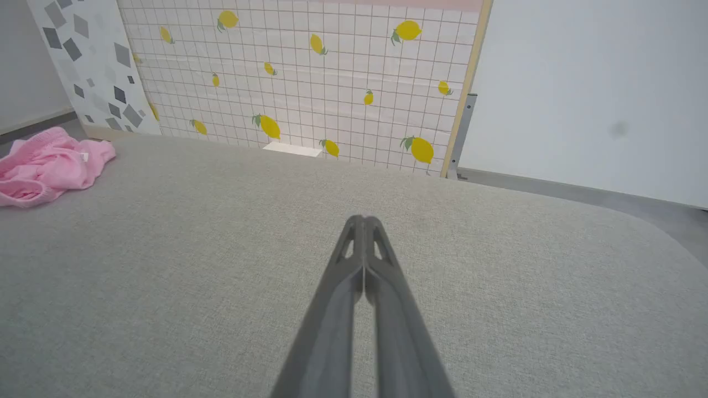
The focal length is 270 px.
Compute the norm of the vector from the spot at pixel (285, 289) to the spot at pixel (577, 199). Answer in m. That's roughly 1.270 m.
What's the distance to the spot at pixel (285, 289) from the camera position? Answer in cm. About 26.2 cm from the camera.
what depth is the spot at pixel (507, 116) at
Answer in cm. About 100.7 cm from the camera.
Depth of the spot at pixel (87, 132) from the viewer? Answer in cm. Estimated at 137.2 cm.
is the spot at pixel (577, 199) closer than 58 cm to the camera no
